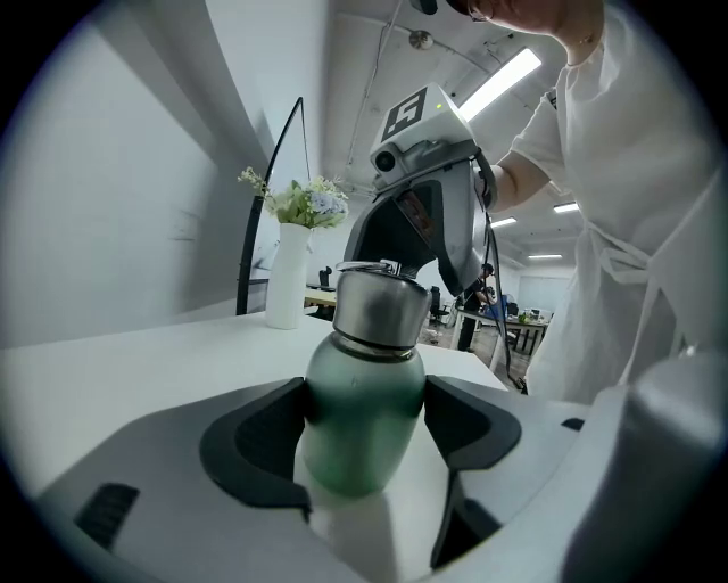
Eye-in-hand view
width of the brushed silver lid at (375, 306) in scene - 5.2 centimetres
